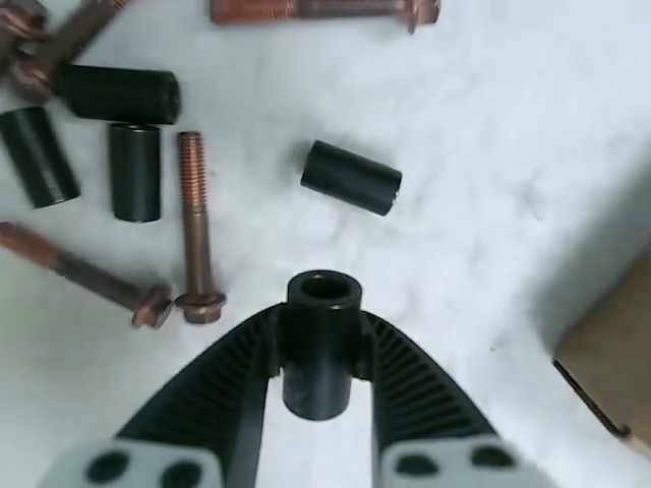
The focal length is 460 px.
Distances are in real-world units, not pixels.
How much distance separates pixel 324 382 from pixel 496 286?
0.314 feet

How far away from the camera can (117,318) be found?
206 millimetres

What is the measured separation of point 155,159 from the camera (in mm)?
167

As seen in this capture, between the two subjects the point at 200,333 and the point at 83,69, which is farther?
the point at 200,333

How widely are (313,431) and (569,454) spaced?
114 millimetres

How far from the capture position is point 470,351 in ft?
0.633

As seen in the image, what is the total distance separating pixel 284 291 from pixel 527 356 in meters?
0.104

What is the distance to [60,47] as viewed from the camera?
0.514ft

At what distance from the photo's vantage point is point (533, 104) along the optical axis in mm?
162

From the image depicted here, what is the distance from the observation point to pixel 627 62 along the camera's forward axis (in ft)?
0.510

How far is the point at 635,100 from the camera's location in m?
0.159

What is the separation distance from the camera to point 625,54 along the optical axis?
155 mm

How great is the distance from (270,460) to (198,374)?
138mm

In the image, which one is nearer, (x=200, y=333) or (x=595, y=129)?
(x=595, y=129)

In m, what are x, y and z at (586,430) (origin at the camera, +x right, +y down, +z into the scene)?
(0.115, 0.084, 0.199)

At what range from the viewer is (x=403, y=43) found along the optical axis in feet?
0.530

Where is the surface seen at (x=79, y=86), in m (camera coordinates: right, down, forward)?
(-0.081, -0.050, 0.155)

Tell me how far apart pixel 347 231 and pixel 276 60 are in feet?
0.229

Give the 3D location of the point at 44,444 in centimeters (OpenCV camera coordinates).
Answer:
(-13.8, 10.4, 23.0)

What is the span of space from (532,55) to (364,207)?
0.251 feet
